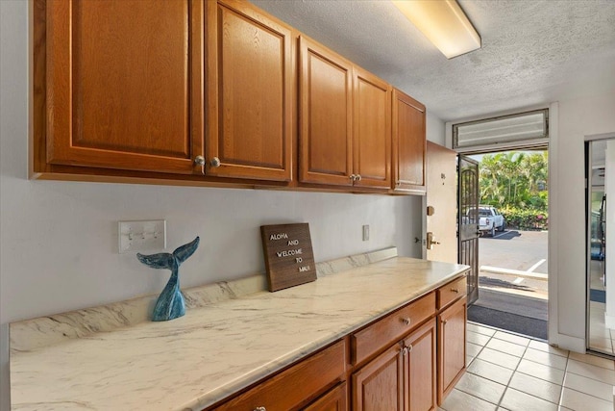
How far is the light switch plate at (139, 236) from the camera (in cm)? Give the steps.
Opposite edges: (117, 237), (166, 235)
Actual span ≈ 20.0 cm
Apparent span = sqrt((166 - 117)^2 + (237 - 235)^2) = 49 px
Focal length ≈ 300 px
Distance from the camera = focal length * actual span / apparent span = 300 * 20.0 / 49 = 122.4 cm
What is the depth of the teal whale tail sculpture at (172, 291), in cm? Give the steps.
Opposite edges: (199, 236), (151, 320)
Actual span ≈ 38.8 cm
Apparent span = sqrt((199 - 151)^2 + (320 - 236)^2) = 97 px
Distance from the camera = focal length * actual span / apparent span = 300 * 38.8 / 97 = 120.0 cm
